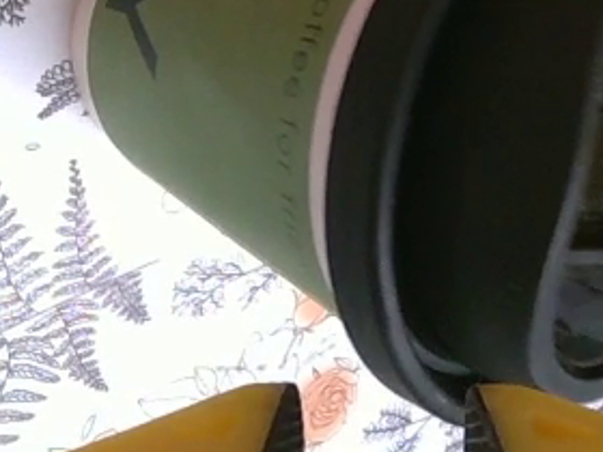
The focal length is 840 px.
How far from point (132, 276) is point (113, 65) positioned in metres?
0.07

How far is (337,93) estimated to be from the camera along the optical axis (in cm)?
10.6

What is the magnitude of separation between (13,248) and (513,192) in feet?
0.42

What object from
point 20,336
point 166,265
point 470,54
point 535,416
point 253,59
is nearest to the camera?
point 535,416

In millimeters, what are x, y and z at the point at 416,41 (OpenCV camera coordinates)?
(14, -22, 98)

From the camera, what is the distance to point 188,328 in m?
0.23

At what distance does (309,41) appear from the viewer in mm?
112

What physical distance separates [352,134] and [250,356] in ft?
0.51

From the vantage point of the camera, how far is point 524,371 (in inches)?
4.28

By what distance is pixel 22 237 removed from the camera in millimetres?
193

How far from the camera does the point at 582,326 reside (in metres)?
0.13

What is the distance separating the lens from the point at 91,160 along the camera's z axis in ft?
0.65

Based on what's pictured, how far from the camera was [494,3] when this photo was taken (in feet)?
0.33

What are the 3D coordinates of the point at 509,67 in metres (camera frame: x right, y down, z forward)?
(0.025, -0.019, 0.099)

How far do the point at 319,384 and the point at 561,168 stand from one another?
190 mm

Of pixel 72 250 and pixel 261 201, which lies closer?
pixel 261 201

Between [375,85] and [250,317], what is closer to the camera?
[375,85]

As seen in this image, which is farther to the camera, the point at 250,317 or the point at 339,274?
the point at 250,317

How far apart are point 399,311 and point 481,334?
11mm

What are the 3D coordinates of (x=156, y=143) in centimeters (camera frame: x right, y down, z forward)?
(-2.7, -1.6, 15.8)

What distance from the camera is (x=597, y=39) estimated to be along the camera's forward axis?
9.4 cm

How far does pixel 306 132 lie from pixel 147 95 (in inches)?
2.11

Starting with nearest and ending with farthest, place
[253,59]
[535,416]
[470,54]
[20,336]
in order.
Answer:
[535,416] → [470,54] → [253,59] → [20,336]
